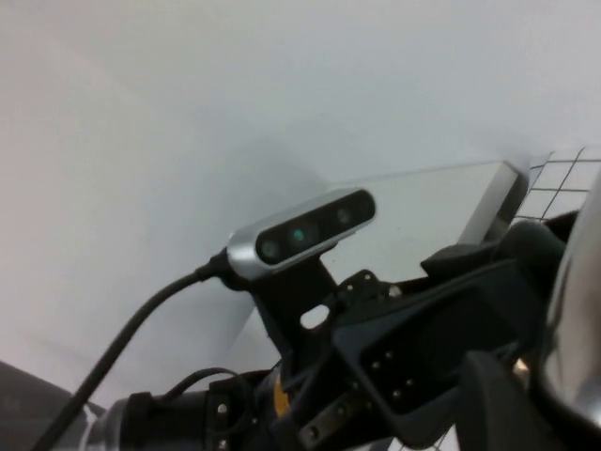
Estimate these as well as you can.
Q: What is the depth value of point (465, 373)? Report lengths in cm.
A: 11.2
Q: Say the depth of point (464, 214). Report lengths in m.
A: 0.763
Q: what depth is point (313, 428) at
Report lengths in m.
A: 0.199
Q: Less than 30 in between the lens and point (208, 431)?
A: yep
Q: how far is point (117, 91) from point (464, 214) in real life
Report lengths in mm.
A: 603
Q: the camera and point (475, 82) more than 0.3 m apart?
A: yep
